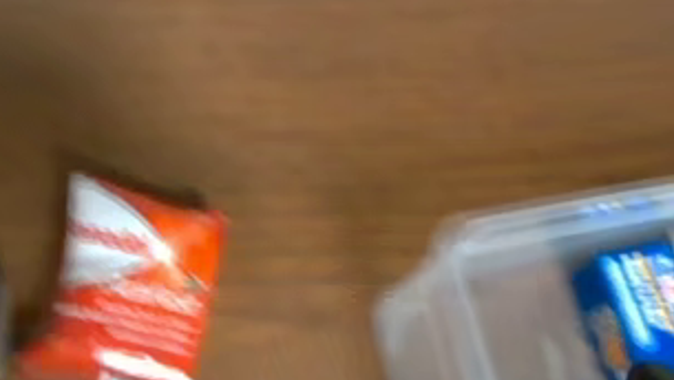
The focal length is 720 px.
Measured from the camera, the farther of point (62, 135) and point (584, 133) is point (584, 133).
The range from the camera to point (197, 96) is 377 mm.
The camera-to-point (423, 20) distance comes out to 448 mm.
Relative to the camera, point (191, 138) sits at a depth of 367 mm.
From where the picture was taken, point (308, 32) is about 416 mm away.
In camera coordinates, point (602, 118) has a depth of 466 mm.
